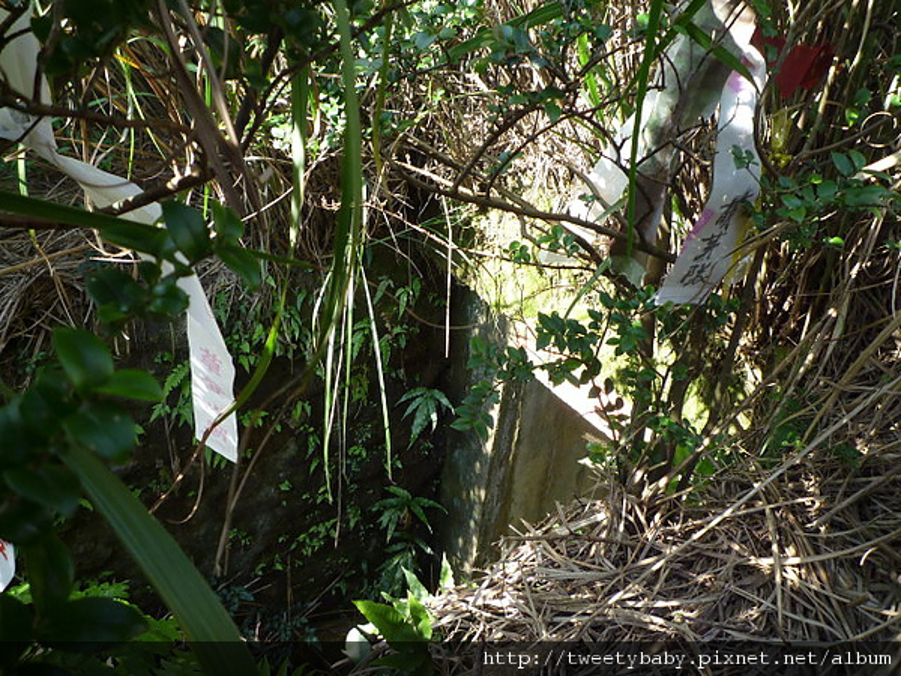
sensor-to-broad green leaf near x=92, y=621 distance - 691 millimeters.
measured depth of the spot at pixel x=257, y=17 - 798 millimeters.
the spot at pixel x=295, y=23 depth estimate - 796 millimeters.
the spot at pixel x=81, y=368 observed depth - 668 millimeters.
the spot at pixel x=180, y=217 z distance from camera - 724 millimeters.
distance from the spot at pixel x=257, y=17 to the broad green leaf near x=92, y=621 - 441 millimeters.
